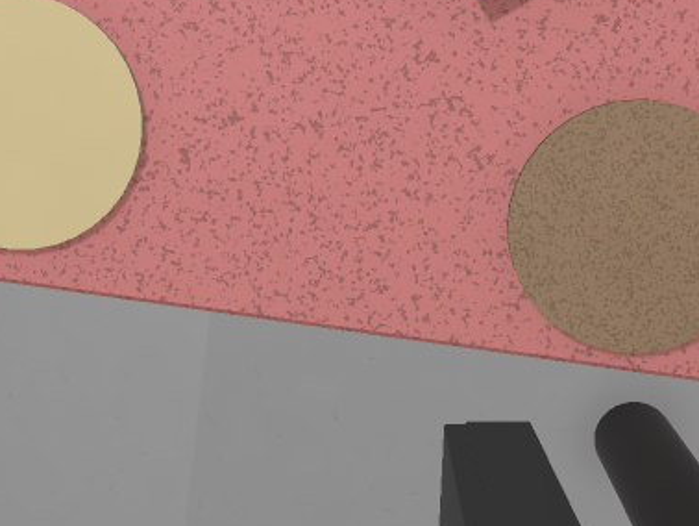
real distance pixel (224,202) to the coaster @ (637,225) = 0.148 meters.
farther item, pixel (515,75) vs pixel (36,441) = Pixel (36,441).
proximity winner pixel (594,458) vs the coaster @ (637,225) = The coaster @ (637,225).
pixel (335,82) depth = 0.399 meters.
